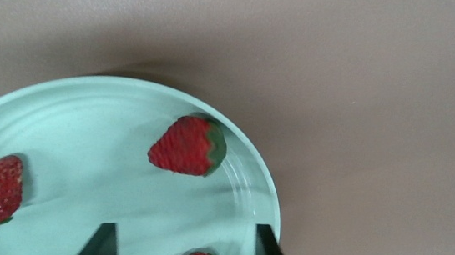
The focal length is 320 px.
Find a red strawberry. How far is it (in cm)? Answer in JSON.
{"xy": [191, 148], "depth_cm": 16.3}
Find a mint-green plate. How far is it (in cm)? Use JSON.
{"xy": [82, 132], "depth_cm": 17.6}
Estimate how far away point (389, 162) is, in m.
0.226
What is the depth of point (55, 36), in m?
0.164
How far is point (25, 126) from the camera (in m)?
0.166
